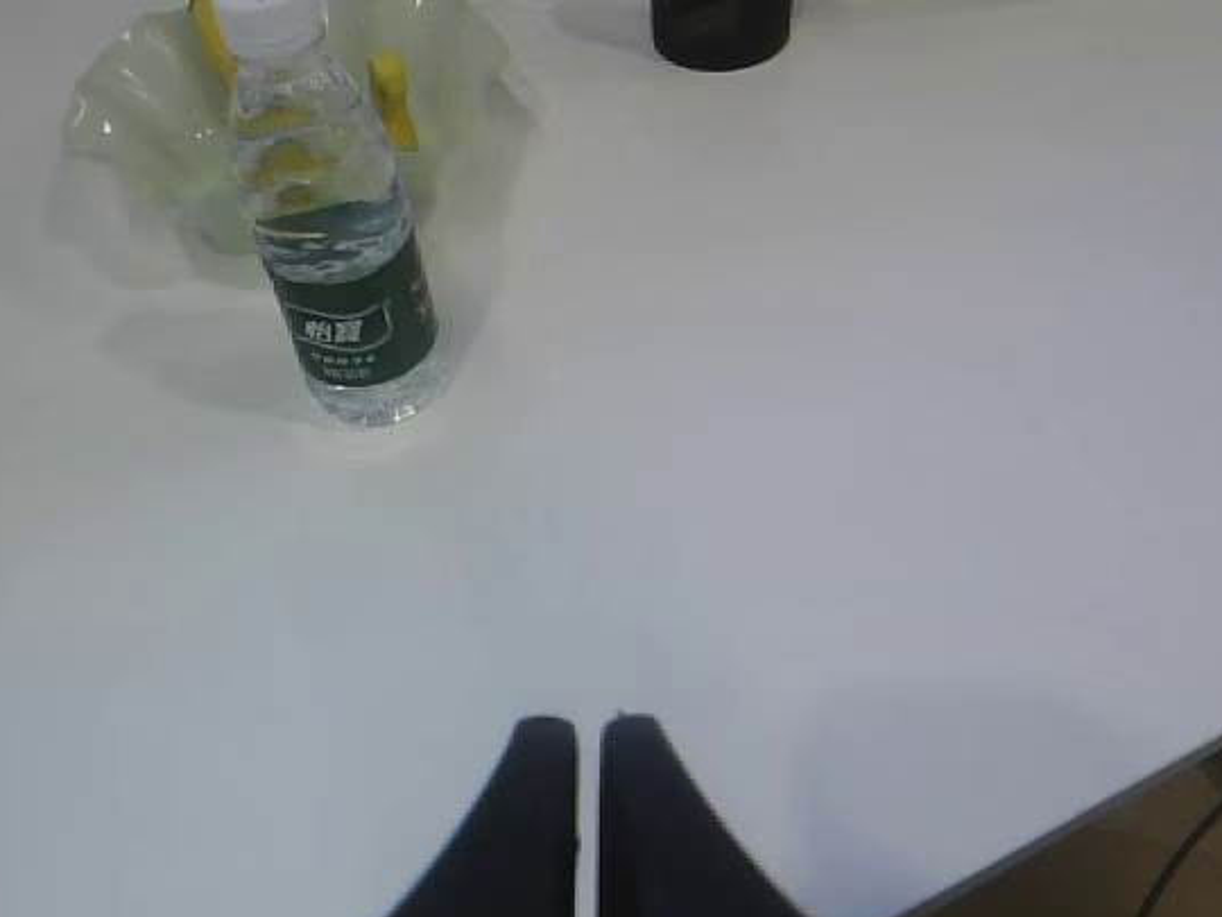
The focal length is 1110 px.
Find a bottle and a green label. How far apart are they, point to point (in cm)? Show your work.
Bottle: pixel (324, 202), depth ~ 38.8 cm
Green label: pixel (365, 329), depth ~ 42.8 cm
Difference in the image plane ~ 3.8 cm
Depth difference = 42.8 - 38.8 = 4.0 cm
Total distance = sqrt(difference in the image plane**2 + depth difference**2) = sqrt(3.8**2 + 4.0**2) = 5.5 cm
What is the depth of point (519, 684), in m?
0.390
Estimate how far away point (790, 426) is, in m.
0.456
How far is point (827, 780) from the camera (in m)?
0.359
